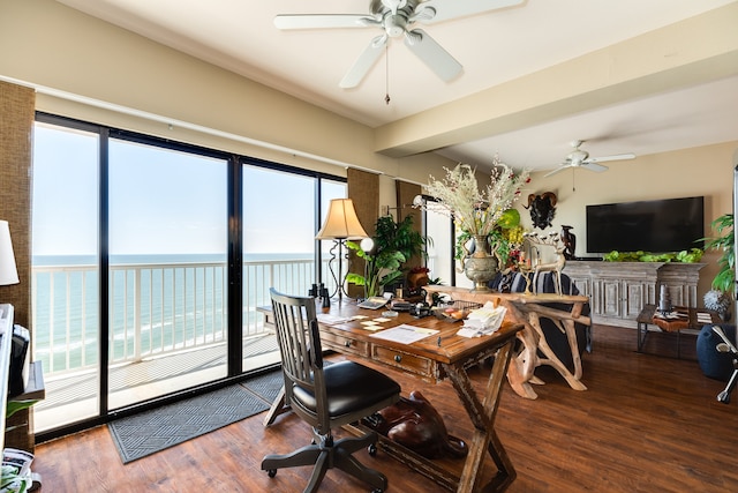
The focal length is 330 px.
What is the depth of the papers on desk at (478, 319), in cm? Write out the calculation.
Opposite edges: (457, 334), (506, 309)
Real span ~ 28.2 cm
Span in the image = sqrt((506 - 457)**2 + (334 - 309)**2) = 55 px
Depth = focal length * real span / span in the image = 330 * 28.2 / 55 = 169.2 cm
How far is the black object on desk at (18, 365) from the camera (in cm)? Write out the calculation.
Opposite edges: (22, 326), (14, 398)
Real span ~ 30.3 cm
Span in the image = sqrt((22 - 14)**2 + (398 - 326)**2) = 72 px
Depth = focal length * real span / span in the image = 330 * 30.3 / 72 = 138.9 cm
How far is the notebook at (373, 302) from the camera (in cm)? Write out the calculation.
Opposite edges: (358, 303), (387, 303)
Real span ~ 22.0 cm
Span in the image = 387 - 358 = 29 px
Depth = focal length * real span / span in the image = 330 * 22.0 / 29 = 250.3 cm
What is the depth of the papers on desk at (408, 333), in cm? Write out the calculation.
Opposite edges: (370, 335), (438, 332)
Real span ~ 34.9 cm
Span in the image = sqrt((438 - 370)**2 + (335 - 332)**2) = 68 px
Depth = focal length * real span / span in the image = 330 * 34.9 / 68 = 169.4 cm
